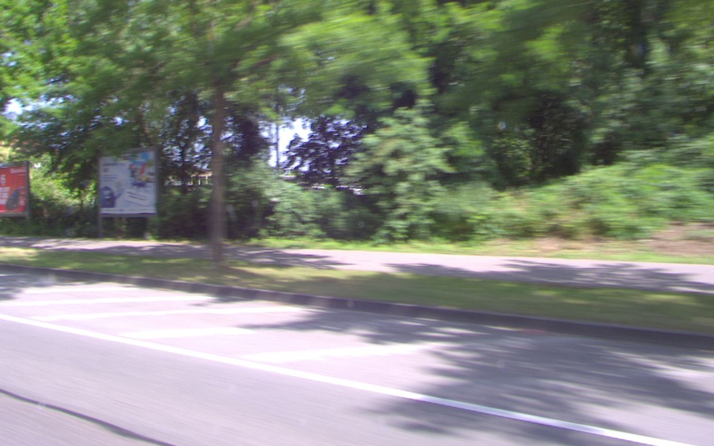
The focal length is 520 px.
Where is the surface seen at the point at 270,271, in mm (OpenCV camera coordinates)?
(-1879, 985, 11014)

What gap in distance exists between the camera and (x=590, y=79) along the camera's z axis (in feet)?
57.2

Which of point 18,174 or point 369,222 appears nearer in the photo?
point 369,222

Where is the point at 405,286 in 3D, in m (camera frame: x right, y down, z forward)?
(0.82, 1.06, 9.20)

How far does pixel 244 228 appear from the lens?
59.1ft

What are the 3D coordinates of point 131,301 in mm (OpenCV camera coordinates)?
(-3609, 1214, 8039)

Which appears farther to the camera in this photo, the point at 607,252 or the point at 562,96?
the point at 562,96

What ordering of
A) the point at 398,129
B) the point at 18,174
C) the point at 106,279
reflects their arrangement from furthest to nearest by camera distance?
the point at 18,174 → the point at 398,129 → the point at 106,279

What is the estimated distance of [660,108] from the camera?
18430 millimetres

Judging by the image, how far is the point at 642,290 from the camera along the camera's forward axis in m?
8.84

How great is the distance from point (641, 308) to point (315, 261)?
22.4 feet

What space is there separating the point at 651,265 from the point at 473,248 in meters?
3.97

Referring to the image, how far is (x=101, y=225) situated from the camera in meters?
22.5

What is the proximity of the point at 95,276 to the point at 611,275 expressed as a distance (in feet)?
33.3

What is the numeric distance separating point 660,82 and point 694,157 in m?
4.12

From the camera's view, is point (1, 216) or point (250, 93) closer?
point (250, 93)

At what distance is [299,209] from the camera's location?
666 inches

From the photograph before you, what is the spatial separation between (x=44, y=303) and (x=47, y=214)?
21.0 metres

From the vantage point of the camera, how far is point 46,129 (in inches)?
842

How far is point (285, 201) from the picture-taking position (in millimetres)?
17198

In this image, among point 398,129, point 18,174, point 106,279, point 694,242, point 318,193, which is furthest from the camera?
point 18,174

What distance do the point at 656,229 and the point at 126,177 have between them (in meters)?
19.1

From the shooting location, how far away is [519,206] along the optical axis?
15.8m
